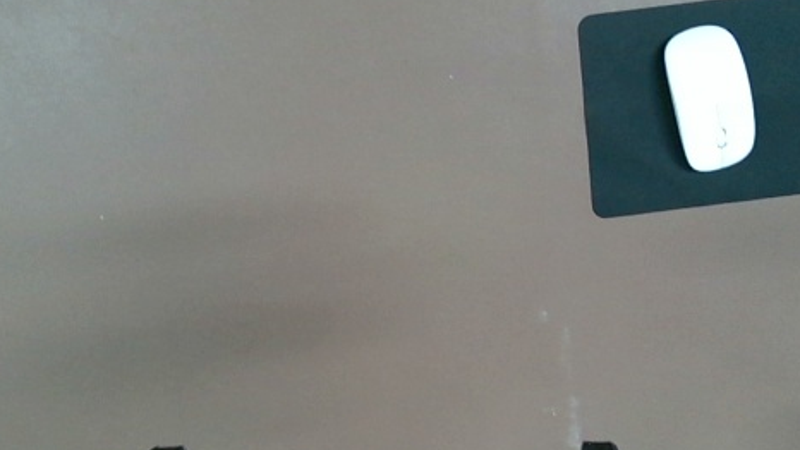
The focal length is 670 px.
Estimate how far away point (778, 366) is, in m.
0.579
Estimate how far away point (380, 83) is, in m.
0.525
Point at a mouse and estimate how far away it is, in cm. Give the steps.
Pixel: (709, 97)
Edge pixels: (696, 26), (726, 167)
Span in pixels = √((726 − 696)² + (167 − 26)²) = 144 px
Actual span ≈ 11.2 cm
Depth = focal length × actual span / span in pixels = 670 × 11.2 / 144 = 52.1 cm
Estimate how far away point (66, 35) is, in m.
0.516
